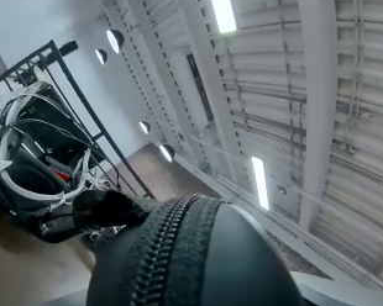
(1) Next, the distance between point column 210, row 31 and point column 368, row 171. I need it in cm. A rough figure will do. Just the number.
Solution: 288
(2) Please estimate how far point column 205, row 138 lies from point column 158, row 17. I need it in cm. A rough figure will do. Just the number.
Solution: 280
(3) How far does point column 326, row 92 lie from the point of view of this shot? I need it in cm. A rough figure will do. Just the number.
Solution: 146
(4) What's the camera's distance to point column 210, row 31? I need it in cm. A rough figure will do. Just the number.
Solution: 262
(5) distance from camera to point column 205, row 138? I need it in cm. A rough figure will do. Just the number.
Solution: 441
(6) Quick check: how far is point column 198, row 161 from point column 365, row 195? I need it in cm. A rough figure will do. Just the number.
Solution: 398
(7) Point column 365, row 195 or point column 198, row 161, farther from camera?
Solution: point column 198, row 161
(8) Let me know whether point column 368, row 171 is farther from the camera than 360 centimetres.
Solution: Nope.
